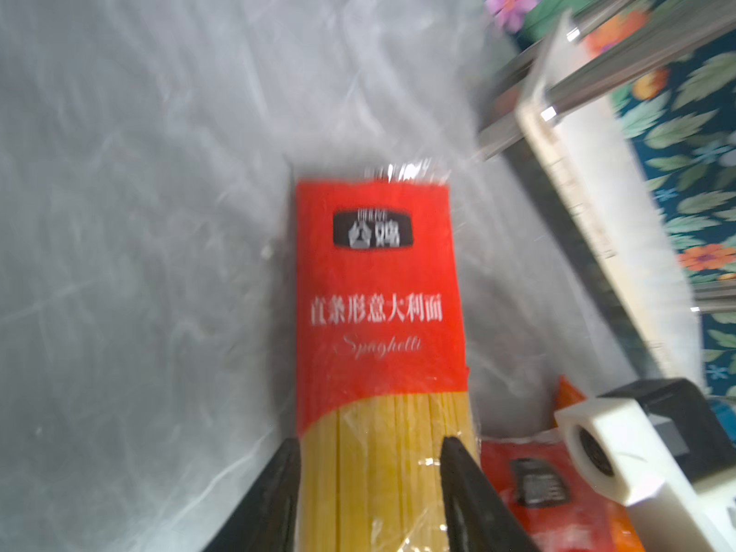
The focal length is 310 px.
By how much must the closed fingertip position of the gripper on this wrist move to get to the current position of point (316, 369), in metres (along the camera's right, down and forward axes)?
(-0.027, -0.011, 0.048)

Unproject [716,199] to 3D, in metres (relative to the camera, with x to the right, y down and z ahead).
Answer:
(0.602, -0.123, 0.512)

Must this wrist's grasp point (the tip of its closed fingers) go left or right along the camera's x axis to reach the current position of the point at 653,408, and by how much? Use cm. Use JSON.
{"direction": "right", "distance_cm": 11.2}

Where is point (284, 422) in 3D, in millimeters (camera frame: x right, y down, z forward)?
(-42, 70, 158)

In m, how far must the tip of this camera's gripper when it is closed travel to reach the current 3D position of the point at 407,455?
0.045

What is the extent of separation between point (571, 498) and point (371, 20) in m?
0.356

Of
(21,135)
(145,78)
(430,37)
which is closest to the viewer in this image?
(21,135)

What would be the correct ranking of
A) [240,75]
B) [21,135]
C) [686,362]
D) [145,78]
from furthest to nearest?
[686,362] → [240,75] → [145,78] → [21,135]

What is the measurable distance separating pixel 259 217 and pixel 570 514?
0.838 ft

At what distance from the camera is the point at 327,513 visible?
0.124 metres

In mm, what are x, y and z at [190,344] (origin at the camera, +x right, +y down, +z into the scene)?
(-79, 29, 140)

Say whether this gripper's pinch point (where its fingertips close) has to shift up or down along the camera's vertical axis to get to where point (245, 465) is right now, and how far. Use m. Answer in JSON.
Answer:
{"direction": "down", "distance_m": 0.032}

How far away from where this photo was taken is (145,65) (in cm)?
14.8

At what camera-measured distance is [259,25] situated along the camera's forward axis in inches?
7.35

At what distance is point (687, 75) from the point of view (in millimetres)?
392

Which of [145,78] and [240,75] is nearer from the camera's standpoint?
[145,78]

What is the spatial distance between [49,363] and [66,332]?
0.011m

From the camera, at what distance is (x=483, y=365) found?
25.7 cm

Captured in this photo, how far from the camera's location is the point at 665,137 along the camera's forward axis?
460 millimetres

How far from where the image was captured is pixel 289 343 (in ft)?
0.544

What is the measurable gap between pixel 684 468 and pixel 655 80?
19.78 inches

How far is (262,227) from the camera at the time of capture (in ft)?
0.552

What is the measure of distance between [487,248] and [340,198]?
177 millimetres

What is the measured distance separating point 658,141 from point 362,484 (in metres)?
0.635

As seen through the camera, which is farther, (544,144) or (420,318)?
(544,144)

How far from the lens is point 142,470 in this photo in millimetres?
124

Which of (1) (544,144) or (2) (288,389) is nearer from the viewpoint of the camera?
(2) (288,389)
